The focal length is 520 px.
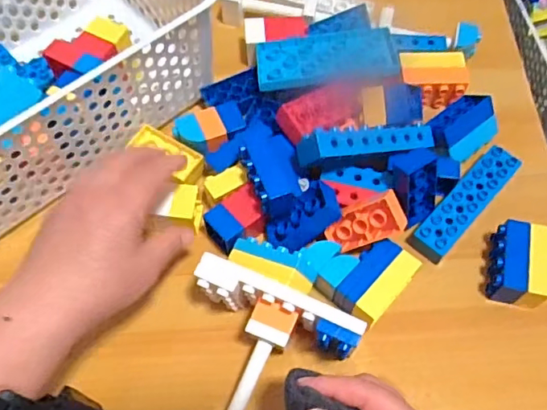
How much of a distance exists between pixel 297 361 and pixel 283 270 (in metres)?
0.081

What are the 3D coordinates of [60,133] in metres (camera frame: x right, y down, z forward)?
(-0.163, -0.052, 0.426)

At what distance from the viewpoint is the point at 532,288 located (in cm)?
40.2

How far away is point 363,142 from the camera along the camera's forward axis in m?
0.436

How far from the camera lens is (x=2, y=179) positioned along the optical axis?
414 mm

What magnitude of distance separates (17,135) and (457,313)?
372 mm

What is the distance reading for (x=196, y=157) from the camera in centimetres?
47.8

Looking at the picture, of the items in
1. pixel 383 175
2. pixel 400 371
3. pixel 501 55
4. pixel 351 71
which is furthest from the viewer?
pixel 501 55

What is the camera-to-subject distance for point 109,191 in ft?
1.177

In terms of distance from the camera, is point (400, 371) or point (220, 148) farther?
point (220, 148)

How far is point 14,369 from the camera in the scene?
0.977ft

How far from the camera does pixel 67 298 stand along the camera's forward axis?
1.052 ft

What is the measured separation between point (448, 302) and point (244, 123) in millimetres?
240

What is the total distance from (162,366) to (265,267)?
0.118 meters

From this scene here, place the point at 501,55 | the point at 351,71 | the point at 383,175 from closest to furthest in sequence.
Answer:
the point at 383,175, the point at 351,71, the point at 501,55

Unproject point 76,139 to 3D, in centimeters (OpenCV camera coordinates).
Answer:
(-15.7, -4.9, 44.0)

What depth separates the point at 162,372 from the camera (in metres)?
0.405

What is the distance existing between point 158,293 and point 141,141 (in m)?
0.143

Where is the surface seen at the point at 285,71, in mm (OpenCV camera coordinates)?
(13, -120, 509)

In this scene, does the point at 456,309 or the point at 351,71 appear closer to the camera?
the point at 456,309

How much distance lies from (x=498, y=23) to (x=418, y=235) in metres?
0.284

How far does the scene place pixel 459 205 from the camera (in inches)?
17.84
